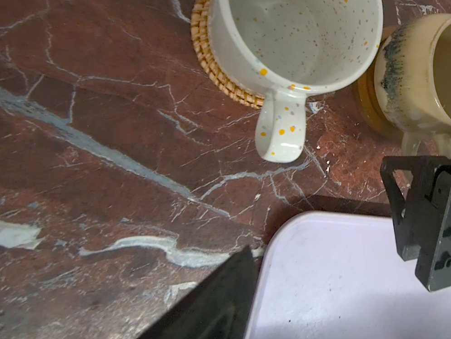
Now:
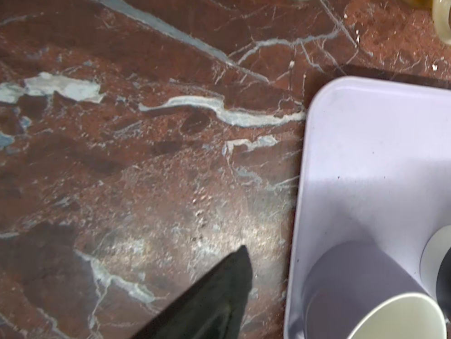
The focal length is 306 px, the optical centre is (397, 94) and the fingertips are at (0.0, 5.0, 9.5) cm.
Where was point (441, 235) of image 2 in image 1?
out of view
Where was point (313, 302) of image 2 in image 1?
out of view
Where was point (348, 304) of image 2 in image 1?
out of view
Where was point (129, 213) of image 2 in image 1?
out of view
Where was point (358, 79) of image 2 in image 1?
[323, 213]
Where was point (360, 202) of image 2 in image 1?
out of view
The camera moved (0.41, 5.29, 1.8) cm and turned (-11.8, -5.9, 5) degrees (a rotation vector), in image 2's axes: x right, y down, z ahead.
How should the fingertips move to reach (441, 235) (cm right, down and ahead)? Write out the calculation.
In image 1: out of view, so can't triangulate
Estimated depth ≈ 30.7 cm
Right of the camera ≈ 4.4 cm
Down from the camera ≈ 13.3 cm
Offset = (right, down, depth) − fingertips = (4.4, 13.3, 30.7) − (0.0, 5.0, 9.5) = (4.4, 8.3, 21.2) cm
Between the fingers? no
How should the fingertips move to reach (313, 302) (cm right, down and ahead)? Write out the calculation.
In image 1: out of view, so can't triangulate
Estimated depth ≈ 22.1 cm
Right of the camera ≈ -6.1 cm
Down from the camera ≈ 14.0 cm
Offset = (right, down, depth) − fingertips = (-6.1, 14.0, 22.1) − (0.0, 5.0, 9.5) = (-6.1, 9.0, 12.6) cm
Between the fingers? no
